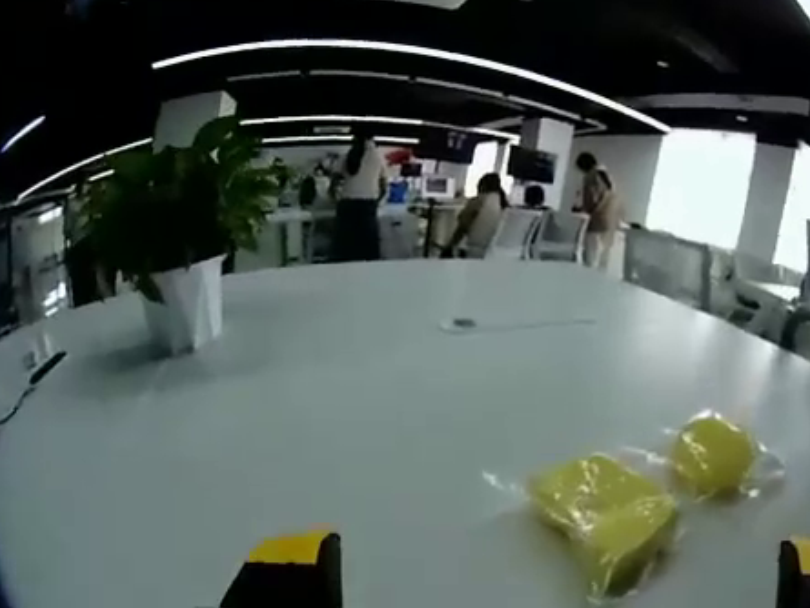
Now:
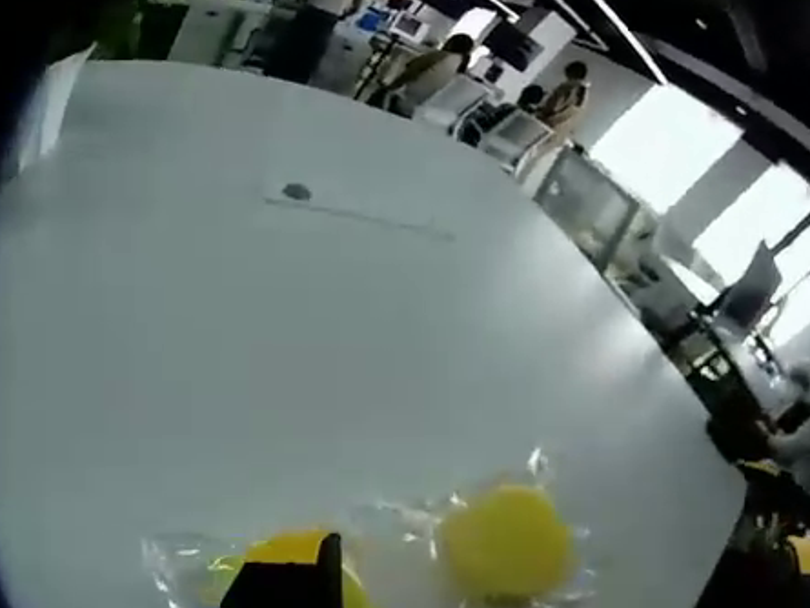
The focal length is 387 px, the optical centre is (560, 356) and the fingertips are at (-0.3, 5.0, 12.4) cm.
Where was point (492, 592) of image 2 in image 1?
[711, 488]
